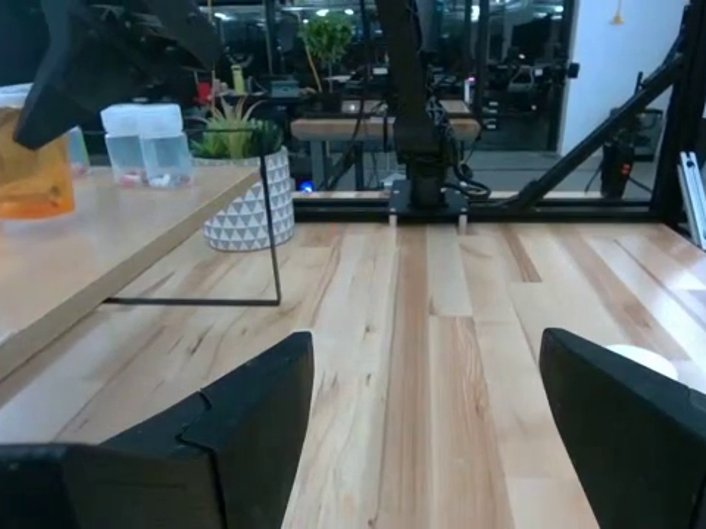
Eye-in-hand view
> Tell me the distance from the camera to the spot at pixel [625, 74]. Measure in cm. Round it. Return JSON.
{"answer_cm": 351}
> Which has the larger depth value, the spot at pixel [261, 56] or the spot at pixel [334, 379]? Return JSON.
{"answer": "spot at pixel [261, 56]"}
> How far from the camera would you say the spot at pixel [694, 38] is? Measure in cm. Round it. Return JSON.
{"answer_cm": 60}
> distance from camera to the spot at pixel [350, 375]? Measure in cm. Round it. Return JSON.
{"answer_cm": 39}
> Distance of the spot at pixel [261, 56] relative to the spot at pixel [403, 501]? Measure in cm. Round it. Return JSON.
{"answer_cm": 351}
